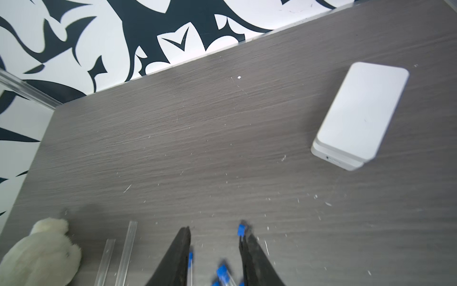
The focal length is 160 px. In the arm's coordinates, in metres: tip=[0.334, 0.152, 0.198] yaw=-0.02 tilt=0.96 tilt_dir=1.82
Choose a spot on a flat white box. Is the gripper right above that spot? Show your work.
Flat white box: at (358, 113)
Spot straight below the gripper: (263, 231)
Error right in the image ≈ 0.150 m
Error up in the image ≈ 0.137 m
Image right, in the arm's axes = (cos(yaw), sin(yaw)) = (cos(-0.02), sin(-0.02)) = (1.000, -0.020)
Image up, in the arm's axes = (-sin(yaw), cos(yaw)) = (0.020, 1.000)
Move = error right * image right + error up * image up = 0.150 * (1.000, -0.020) + 0.137 * (0.020, 1.000) = (0.153, 0.134) m
New position = tip + move = (0.334, 0.152) + (0.153, 0.134) = (0.487, 0.286) m
Distance to move = sqrt(0.153^2 + 0.134^2) = 0.203 m
Lined up (within 0.02 m)? 0.203 >= 0.02, so no
